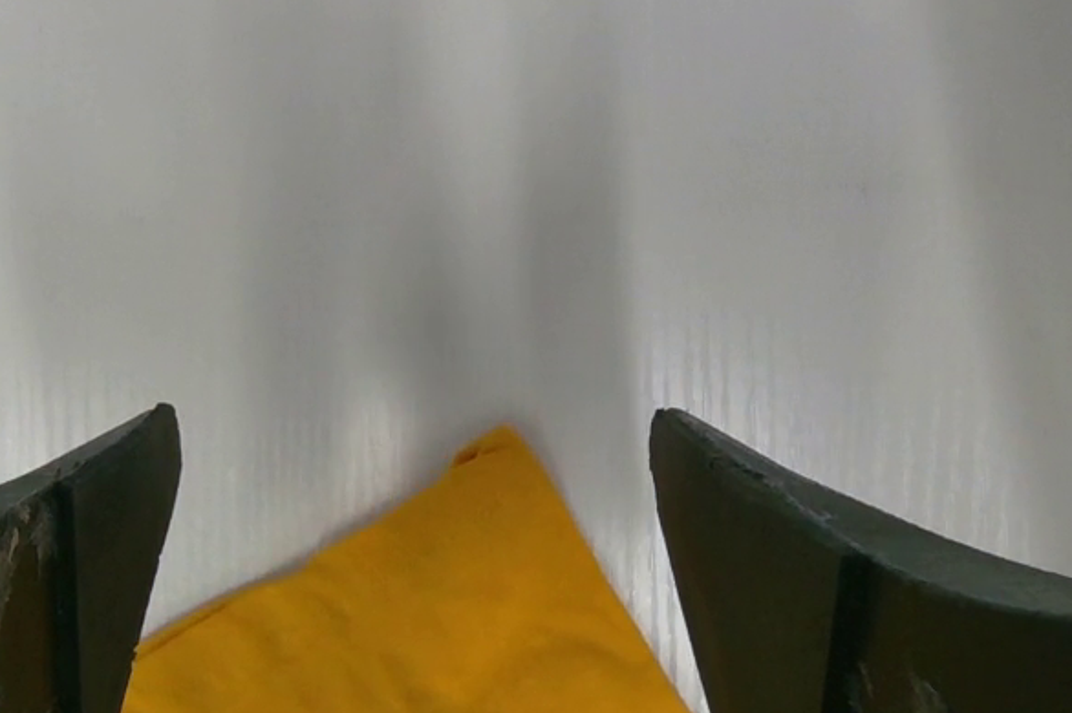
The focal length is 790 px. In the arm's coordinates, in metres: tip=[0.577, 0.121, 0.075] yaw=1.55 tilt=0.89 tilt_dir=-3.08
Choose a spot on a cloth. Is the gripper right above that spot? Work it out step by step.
Cloth: at (447, 637)
Spot straight below the gripper: (433, 404)
Offset right in the image ≈ 0.003 m
Offset up in the image ≈ -0.058 m
Image right, in the arm's axes = (cos(yaw), sin(yaw)) = (cos(1.55), sin(1.55)) = (0.021, 1.000)
Image up, in the arm's axes = (-sin(yaw), cos(yaw)) = (-1.000, 0.021)
Move = offset right × image right + offset up × image up = 0.003 × (0.021, 1.000) + (-0.058) × (-1.000, 0.021) = (0.058, 0.002) m
Goal = tip + move = (0.577, 0.121) + (0.058, 0.002) = (0.635, 0.123) m
Distance to move = √(0.058² + 0.002²) = 0.058 m
Lined up (within 0.02 m)? 0.058 ≥ 0.02, so no
